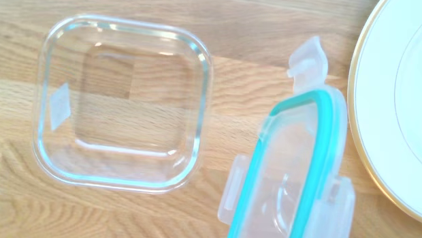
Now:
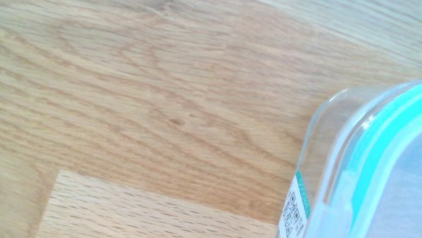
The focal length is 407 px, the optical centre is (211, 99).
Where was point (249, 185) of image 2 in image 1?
[61, 69]
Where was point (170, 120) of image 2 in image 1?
[3, 36]
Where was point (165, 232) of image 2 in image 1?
[18, 103]
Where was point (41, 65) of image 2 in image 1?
out of view
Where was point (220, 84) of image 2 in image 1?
[26, 12]
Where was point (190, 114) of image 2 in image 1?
[14, 31]
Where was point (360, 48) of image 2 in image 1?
out of view
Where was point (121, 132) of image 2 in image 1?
out of view
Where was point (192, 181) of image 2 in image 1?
[25, 70]
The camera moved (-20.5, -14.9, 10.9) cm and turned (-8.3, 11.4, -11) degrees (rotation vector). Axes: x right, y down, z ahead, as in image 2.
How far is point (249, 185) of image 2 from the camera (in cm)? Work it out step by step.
Match in image 1: (61, 69)
Lens distortion: small
Corrected for the turn = (61, 69) rotated by (8.3, -11.4, 11) degrees = (-29, -38)
Shift in x = -29 - 249 = -278 px
Pixels from centre = -29 - 211 = -240 px
Depth = (focal length · move right - pixels from centre · move ahead) / shift = (407 · (-20.5) - (-240) · 10.9) / (-278) = (-8343.5 - (-2616)) / (-278) = -5727.5 / (-278) = 20.6 cm
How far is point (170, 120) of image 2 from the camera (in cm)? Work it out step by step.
Match in image 1: (3, 36)
Lens distortion: small
Corrected for the turn = (3, 36) rotated by (8.3, -11.4, 11) degrees = (-99, -94)
Shift in x = -99 - 170 = -269 px
Pixels from centre = -99 - 211 = -310 px
Depth = (focal length · move right - pixels from centre · move ahead) / shift = (407 · (-20.5) - (-310) · 10.9) / (-269) = (-8343.5 - (-3379)) / (-269) = -4964.5 / (-269) = 18.5 cm
